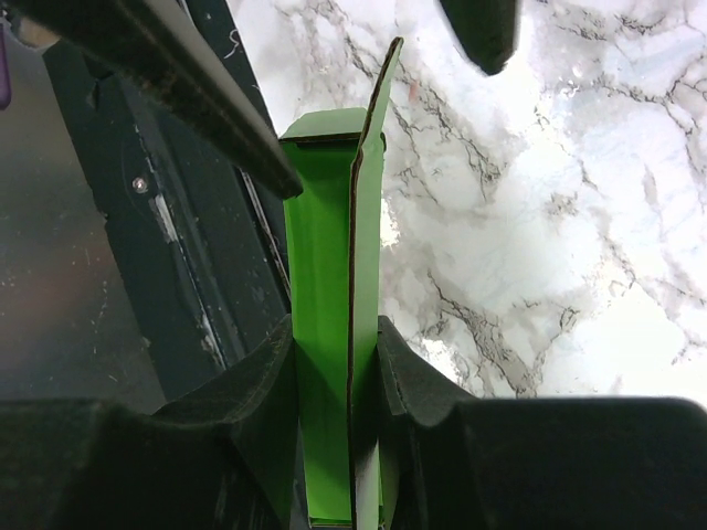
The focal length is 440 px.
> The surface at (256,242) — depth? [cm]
30 cm.
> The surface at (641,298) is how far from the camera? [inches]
9 in.
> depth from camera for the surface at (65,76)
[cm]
33 cm.
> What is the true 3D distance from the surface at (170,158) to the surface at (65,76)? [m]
0.12 m.
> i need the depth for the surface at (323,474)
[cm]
13 cm.
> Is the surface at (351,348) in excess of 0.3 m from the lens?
Nope.
